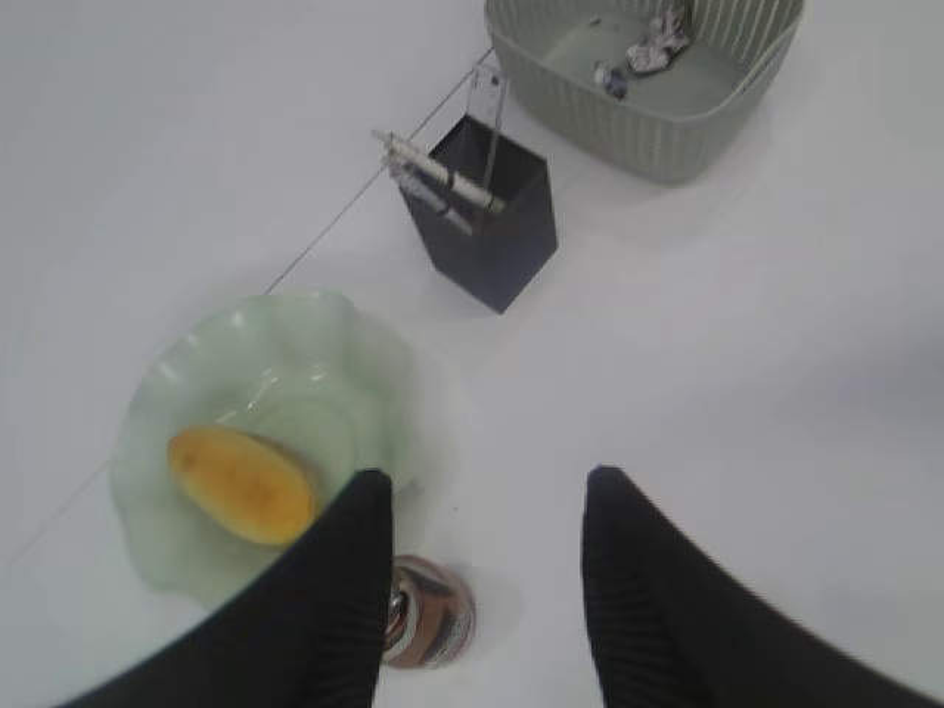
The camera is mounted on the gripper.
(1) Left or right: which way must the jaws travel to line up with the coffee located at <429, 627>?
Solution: In this image, the coffee located at <429, 627> sits on the gripper's left.
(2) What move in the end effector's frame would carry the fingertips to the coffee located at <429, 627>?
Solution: In gripper coordinates, the offset from the fingertips to the coffee located at <429, 627> is 26 mm left, 202 mm down and 191 mm forward.
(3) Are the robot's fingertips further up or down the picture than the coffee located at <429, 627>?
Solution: In the picture, the robot's fingertips appear further up.
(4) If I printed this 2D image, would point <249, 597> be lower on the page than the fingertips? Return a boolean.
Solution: True.
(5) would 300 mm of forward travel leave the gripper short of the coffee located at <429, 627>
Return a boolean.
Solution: false
